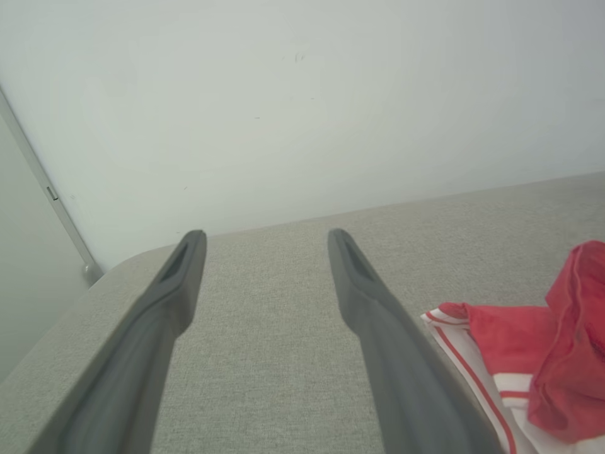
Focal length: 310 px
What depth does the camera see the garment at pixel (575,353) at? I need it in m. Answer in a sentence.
The scene depth at the garment at pixel (575,353) is 0.163 meters.
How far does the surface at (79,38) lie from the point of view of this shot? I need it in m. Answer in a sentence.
The surface at (79,38) lies at roughly 0.573 meters from the camera.
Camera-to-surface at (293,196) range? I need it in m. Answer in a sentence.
Looking through the camera, the surface at (293,196) is about 0.720 meters away.
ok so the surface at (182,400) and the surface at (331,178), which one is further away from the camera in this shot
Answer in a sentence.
Comparing the surface at (182,400) with the surface at (331,178), the object at greater depth is the surface at (331,178).
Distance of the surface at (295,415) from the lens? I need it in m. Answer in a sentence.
From the lens, the surface at (295,415) is about 0.228 meters away.
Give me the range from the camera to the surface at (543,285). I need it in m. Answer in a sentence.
Looking through the camera, the surface at (543,285) is about 0.287 meters away.
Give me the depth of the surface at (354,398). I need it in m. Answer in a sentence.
Looking through the camera, the surface at (354,398) is about 0.232 meters away.
